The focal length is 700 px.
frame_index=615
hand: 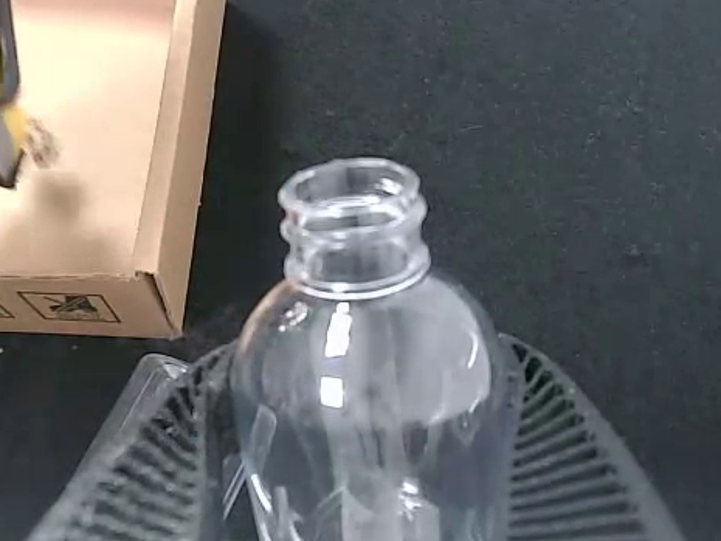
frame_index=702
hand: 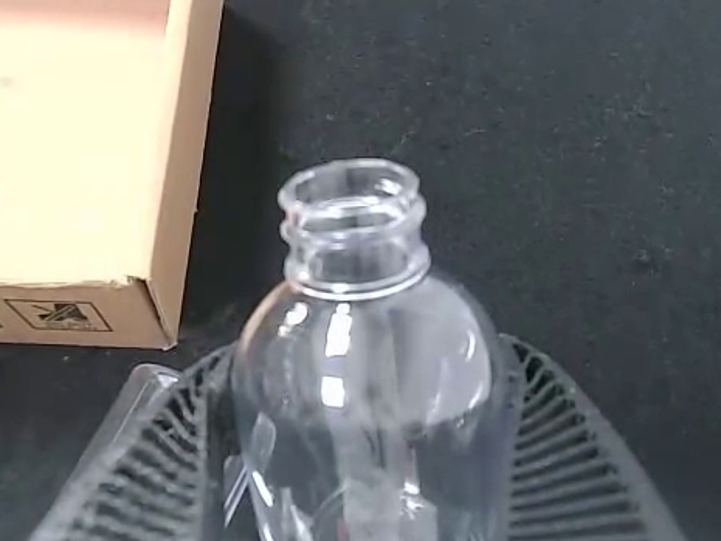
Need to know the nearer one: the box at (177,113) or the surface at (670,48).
The box at (177,113).
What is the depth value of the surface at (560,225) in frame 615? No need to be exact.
257 mm.
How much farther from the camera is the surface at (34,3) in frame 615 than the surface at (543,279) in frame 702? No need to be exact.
49 mm.
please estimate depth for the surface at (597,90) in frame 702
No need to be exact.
290 mm.
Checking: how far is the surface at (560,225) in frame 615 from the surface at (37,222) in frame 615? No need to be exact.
188 mm.
